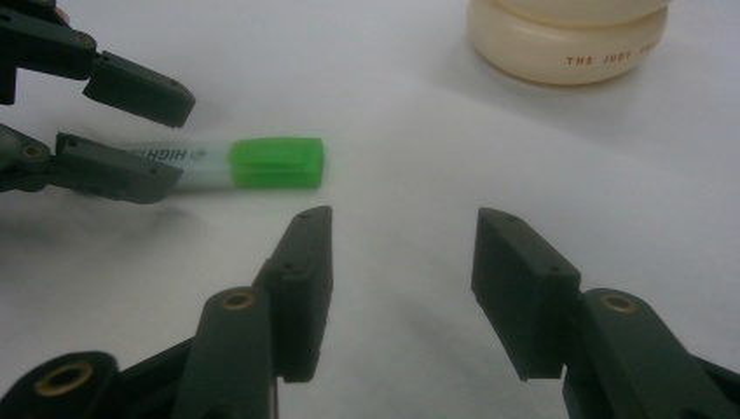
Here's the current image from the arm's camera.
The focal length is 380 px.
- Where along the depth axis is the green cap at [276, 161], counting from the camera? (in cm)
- Depth: 17.1 centimetres.
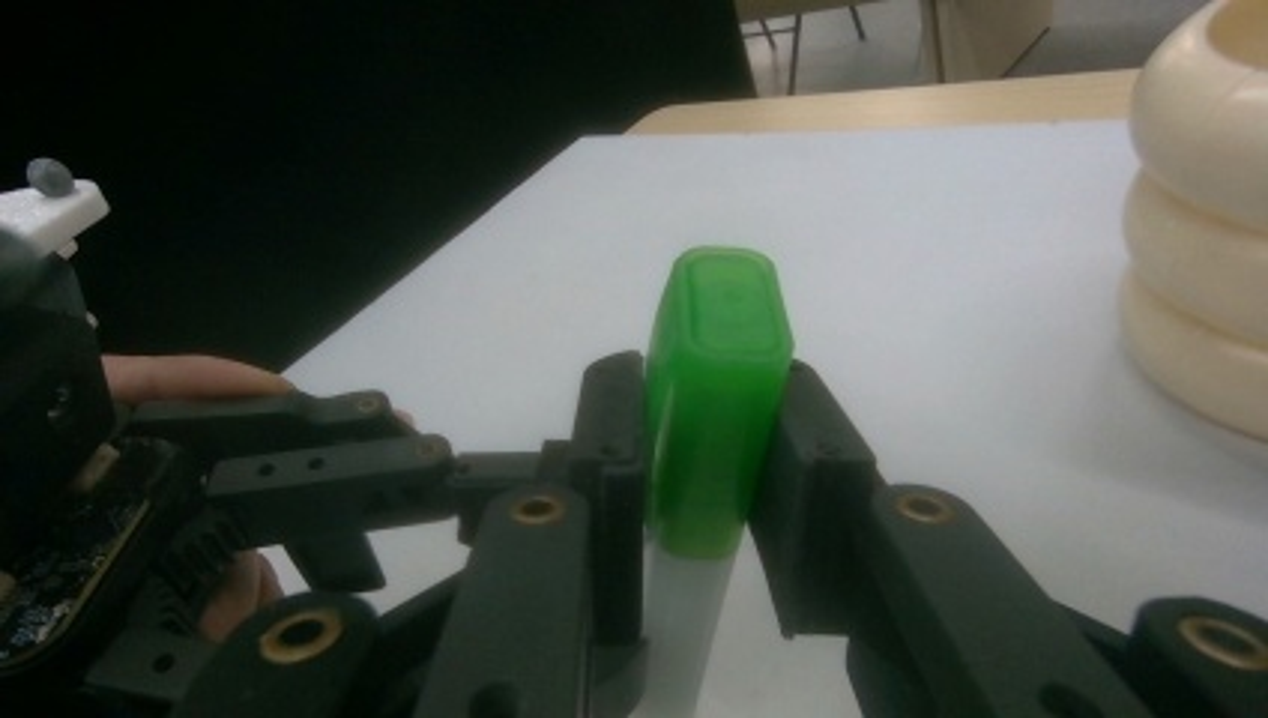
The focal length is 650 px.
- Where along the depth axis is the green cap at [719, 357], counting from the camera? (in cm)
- Depth: 7.9 centimetres.
